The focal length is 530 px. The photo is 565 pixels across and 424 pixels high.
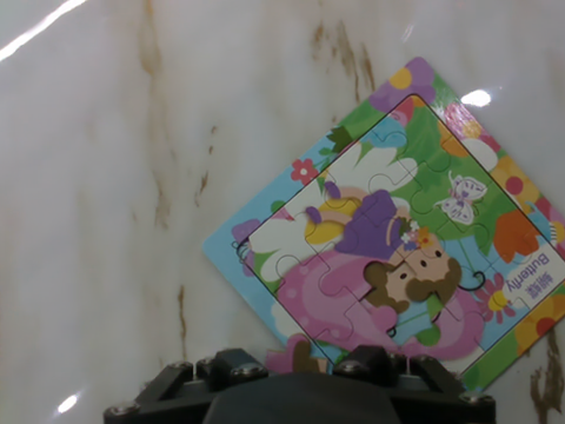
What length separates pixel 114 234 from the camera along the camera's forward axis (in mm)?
272

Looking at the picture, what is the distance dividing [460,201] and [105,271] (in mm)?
182

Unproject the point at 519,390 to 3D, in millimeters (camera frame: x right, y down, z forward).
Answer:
(121, 91, 267)

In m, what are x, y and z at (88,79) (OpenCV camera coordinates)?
(-0.098, -0.067, 0.274)

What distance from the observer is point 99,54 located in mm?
275

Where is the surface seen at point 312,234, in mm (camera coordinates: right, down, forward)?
(15, 12, 265)

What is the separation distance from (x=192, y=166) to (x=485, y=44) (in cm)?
16.4

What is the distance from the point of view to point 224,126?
10.73 inches

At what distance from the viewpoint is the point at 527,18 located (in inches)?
10.67

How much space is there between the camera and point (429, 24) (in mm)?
272

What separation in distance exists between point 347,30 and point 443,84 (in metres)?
0.056

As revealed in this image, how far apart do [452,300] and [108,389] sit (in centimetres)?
17.6

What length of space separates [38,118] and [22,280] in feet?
0.267

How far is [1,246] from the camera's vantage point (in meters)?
0.272

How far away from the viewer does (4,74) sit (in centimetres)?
27.5

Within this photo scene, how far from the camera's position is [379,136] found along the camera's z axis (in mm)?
266

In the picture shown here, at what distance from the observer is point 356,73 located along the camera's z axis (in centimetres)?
27.2

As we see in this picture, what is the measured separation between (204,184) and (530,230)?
0.547ft
